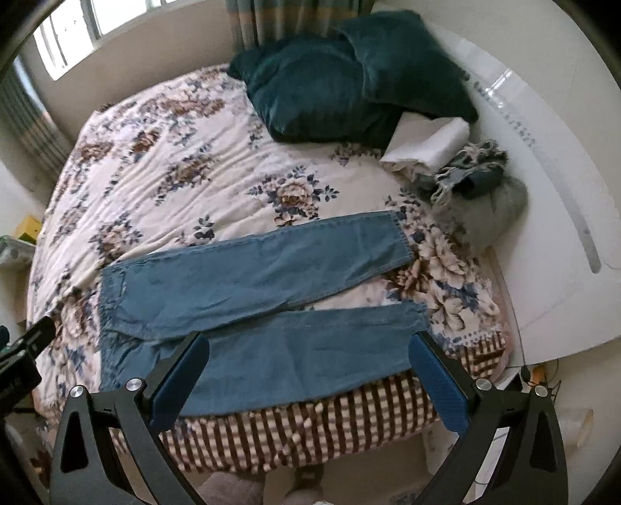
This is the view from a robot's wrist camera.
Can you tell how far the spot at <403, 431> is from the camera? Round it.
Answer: 43 cm or so.
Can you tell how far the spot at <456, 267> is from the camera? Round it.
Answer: 58 cm or so.
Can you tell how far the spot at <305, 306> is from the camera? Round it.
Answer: 52 cm or so.
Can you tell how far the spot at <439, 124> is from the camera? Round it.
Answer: 55 cm or so.
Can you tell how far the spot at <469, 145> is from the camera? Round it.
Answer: 50 cm or so.
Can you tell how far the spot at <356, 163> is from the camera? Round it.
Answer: 69 cm or so.
